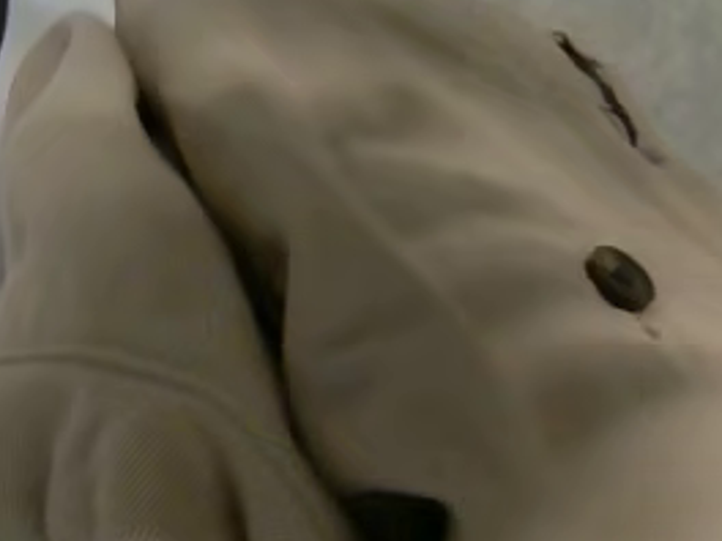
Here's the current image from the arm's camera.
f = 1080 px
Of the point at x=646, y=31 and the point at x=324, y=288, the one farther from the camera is the point at x=646, y=31.
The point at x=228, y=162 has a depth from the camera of 159 millimetres.
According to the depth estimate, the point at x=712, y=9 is 796 millimetres from the camera.
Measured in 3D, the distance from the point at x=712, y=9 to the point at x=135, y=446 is 755 millimetres.
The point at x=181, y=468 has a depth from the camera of 130 millimetres.
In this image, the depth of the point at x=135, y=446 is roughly 132 millimetres.
